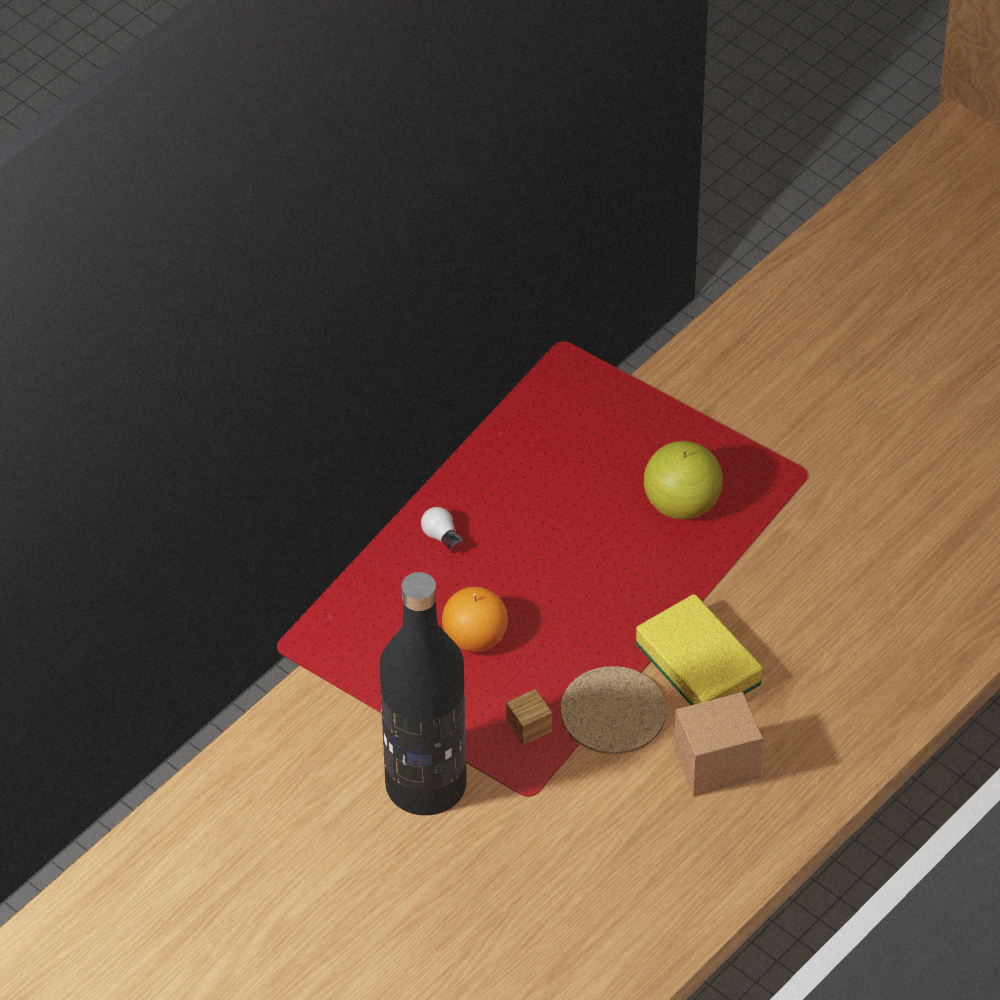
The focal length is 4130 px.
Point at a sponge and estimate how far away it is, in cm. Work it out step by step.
Position in the image: (698, 652)
Edges: (670, 681), (727, 629)
Span in the image = √((727 - 670)² + (681 - 629)²) = 77 px
Actual span ≈ 7.5 cm
Distance = focal length · actual span / span in the image = 4130 · 7.5 / 77 = 402.3 cm
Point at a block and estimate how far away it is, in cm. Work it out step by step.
Position in the image: (529, 716)
Edges: (519, 697), (538, 736)
Span in the image = √((538 - 519)² + (736 - 697)²) = 43 px
Actual span ≈ 4.1 cm
Distance = focal length · actual span / span in the image = 4130 · 4.1 / 43 = 393.8 cm
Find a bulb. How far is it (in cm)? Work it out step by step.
Position in the image: (441, 528)
Edges: (426, 512), (461, 547)
Span in the image = √((461 - 426)² + (547 - 512)²) = 49 px
Actual span ≈ 5.0 cm
Distance = focal length · actual span / span in the image = 4130 · 5.0 / 49 = 421.4 cm
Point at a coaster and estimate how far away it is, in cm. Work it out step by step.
Position in the image: (613, 710)
Edges: (561, 710), (665, 710)
Span in the image = 665 - 561 = 104 px
Actual span ≈ 9.8 cm
Distance = focal length · actual span / span in the image = 4130 · 9.8 / 104 = 389.2 cm
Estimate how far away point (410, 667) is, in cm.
367.0
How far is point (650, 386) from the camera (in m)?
4.150
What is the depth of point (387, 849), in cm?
380.5
